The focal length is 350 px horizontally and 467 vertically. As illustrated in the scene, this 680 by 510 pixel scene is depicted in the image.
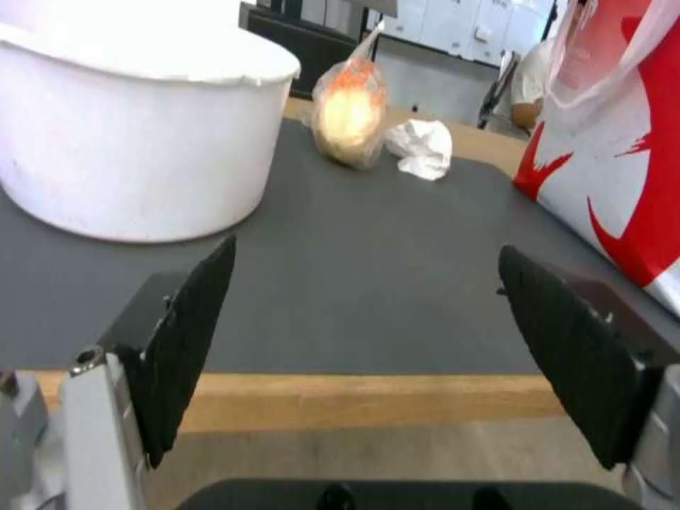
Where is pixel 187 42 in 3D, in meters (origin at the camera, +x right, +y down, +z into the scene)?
(-0.145, -0.153, 0.332)

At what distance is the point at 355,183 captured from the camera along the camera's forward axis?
0.36 m

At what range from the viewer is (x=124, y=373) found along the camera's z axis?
0.235ft

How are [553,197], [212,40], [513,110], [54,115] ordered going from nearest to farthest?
[54,115]
[212,40]
[553,197]
[513,110]

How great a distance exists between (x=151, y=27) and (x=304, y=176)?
0.583 ft

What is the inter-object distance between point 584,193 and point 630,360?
16.58 inches

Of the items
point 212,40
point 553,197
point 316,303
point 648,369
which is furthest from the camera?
point 553,197

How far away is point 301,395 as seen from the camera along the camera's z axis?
6.46 inches

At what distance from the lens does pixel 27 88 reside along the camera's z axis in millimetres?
151

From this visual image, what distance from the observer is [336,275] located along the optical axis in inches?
9.35

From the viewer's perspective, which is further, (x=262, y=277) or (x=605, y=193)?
(x=605, y=193)

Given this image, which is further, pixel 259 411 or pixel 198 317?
pixel 259 411

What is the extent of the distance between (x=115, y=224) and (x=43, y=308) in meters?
0.05

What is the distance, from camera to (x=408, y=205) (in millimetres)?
359

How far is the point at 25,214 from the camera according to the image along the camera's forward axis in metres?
0.20

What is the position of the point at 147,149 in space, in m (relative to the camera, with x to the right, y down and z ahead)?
(-0.098, -0.040, 0.176)

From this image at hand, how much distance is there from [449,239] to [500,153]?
47.3 centimetres

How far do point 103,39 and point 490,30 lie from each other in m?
2.99

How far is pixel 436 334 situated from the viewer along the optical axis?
0.718 ft

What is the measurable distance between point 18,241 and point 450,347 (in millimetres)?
250

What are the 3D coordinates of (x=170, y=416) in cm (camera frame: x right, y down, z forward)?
(-4.1, 3.0, 8.4)

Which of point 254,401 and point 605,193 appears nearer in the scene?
point 254,401

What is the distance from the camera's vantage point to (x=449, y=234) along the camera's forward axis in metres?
0.33
